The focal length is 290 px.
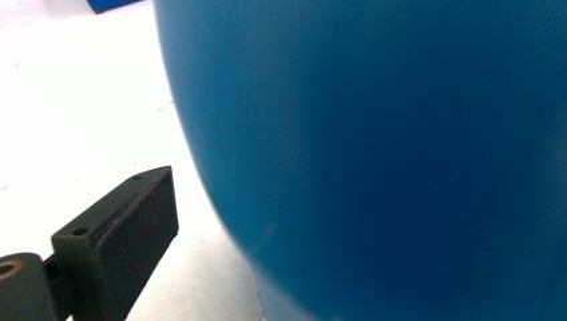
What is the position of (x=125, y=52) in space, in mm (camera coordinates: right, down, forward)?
(-156, -106, 285)

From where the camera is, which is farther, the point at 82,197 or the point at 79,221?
the point at 82,197

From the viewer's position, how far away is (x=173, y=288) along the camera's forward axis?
158mm

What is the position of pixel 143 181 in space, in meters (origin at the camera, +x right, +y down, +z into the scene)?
(-0.041, 0.006, 0.086)

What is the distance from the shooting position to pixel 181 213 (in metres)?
0.184

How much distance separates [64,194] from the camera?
192mm

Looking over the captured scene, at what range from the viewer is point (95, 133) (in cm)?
22.4

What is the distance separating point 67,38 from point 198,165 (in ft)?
0.778

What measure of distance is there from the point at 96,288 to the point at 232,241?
0.113 metres

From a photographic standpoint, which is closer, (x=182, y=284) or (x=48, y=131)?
(x=182, y=284)

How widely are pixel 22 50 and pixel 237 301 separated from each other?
330 mm

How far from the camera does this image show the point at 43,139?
0.221 m

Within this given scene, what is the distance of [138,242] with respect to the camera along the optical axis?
0.249 ft

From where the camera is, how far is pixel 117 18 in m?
0.322

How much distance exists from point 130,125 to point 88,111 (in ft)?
0.138

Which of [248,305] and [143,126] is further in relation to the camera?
[143,126]

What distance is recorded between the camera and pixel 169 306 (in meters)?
0.152
